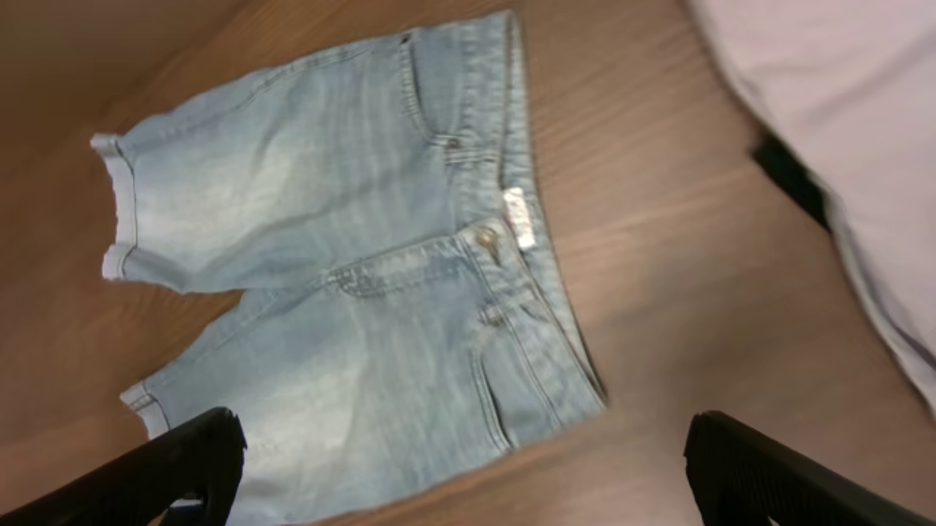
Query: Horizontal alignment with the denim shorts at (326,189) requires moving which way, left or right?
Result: left
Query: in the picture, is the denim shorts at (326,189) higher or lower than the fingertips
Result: higher
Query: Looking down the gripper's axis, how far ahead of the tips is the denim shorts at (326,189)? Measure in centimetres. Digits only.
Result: 40.0
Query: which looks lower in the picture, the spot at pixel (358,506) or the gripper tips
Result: the spot at pixel (358,506)
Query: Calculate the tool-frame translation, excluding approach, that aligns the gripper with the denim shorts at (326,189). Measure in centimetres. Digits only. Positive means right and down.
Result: [-14.3, 6.4]
